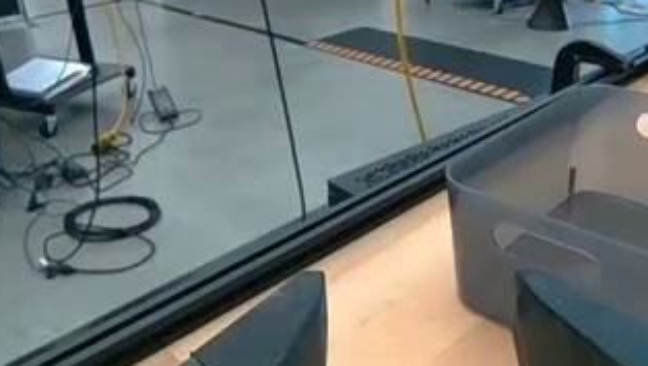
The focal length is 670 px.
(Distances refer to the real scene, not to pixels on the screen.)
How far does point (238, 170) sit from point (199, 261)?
1.979ft

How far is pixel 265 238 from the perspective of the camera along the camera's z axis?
418mm

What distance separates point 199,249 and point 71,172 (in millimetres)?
795

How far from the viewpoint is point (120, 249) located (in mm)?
2103

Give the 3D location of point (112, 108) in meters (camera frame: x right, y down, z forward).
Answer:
(-0.989, -0.347, 3.200)

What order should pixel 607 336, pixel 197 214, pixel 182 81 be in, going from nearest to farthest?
pixel 607 336
pixel 197 214
pixel 182 81

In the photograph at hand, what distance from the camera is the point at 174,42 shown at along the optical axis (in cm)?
413.8

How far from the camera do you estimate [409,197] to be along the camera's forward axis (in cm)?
48.7

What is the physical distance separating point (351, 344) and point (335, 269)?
70mm

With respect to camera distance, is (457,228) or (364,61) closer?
(457,228)

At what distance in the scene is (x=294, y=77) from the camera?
3421 millimetres

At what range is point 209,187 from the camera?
243.9 centimetres

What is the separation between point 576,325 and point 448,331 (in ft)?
0.935

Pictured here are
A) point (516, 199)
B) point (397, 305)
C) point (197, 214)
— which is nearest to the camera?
point (397, 305)

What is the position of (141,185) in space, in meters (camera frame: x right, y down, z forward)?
(-0.667, 0.009, 2.495)

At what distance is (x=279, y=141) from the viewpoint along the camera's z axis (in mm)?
2754

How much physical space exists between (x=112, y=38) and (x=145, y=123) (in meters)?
1.226

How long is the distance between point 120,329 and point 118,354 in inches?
0.50

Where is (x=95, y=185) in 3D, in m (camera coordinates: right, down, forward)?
(-0.828, 0.009, 2.482)

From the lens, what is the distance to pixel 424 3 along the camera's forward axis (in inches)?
181.99

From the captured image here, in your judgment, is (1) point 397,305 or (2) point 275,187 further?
(2) point 275,187

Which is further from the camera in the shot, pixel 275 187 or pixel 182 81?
pixel 182 81

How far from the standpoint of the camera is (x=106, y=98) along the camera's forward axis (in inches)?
129.95
